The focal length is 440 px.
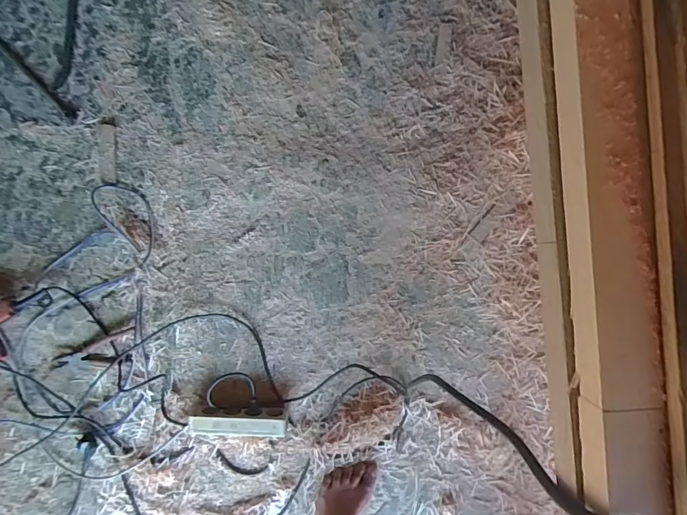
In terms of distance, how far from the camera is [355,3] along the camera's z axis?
3.070ft

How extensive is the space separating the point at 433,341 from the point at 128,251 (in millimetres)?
686

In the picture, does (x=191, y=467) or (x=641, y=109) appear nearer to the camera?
(x=641, y=109)

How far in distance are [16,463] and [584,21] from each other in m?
1.203

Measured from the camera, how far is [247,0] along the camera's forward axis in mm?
925

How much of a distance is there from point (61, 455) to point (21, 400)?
0.145 m

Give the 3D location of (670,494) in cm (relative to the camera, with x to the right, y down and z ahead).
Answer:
(13.7, 10.0, 18.4)

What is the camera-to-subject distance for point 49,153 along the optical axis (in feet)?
3.082

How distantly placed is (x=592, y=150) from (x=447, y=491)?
958 millimetres

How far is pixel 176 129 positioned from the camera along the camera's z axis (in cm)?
92.9

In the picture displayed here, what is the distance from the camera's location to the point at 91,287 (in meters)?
0.942

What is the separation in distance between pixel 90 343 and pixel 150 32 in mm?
678

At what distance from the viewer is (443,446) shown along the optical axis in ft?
3.150

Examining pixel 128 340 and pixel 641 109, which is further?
pixel 128 340

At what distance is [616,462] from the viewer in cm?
18.6

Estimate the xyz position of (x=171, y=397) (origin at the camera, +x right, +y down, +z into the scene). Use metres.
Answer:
(-0.372, 0.304, 0.944)

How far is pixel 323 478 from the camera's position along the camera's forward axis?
95.2cm

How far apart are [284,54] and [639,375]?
0.927 m

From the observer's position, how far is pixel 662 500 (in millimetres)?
184

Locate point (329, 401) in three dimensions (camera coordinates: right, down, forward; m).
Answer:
(-0.031, 0.314, 0.953)
